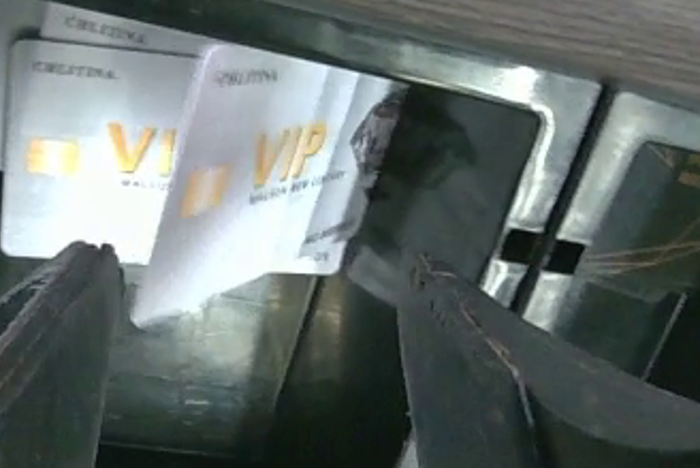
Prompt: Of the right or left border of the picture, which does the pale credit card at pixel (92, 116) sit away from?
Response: Right.

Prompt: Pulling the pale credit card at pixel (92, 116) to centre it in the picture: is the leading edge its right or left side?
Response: Right.

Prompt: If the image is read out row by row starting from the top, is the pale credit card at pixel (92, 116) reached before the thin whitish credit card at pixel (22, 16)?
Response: No.

